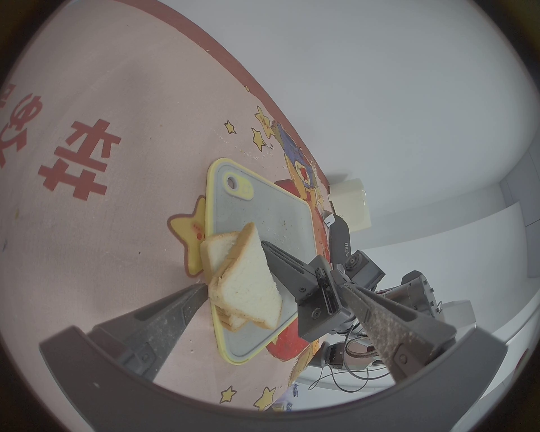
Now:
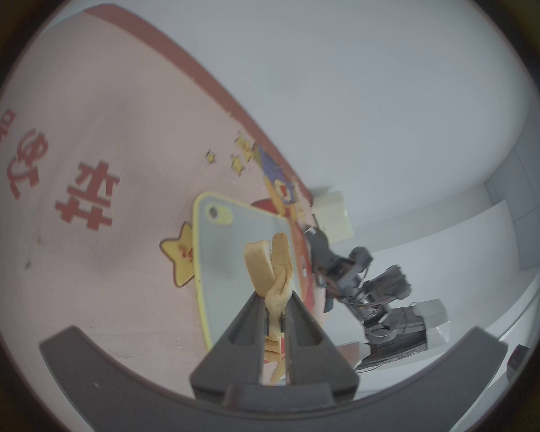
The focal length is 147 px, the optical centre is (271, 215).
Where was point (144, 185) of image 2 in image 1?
[151, 148]
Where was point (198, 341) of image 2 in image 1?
[212, 344]
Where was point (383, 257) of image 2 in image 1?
[397, 250]
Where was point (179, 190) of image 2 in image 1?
[194, 158]
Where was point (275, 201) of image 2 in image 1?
[296, 183]
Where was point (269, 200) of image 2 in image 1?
[290, 181]
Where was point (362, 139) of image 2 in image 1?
[384, 123]
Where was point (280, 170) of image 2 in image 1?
[300, 153]
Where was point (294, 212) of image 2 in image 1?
[314, 197]
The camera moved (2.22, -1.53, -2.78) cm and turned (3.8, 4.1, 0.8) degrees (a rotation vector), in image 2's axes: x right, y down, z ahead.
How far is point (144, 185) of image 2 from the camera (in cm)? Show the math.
Match in image 1: (151, 148)
Lens distortion: too large to triangulate
Estimated depth ≈ 10.9 cm
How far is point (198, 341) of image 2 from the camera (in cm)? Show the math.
Match in image 1: (212, 344)
Lens distortion: too large to triangulate
Estimated depth ≈ 10.8 cm
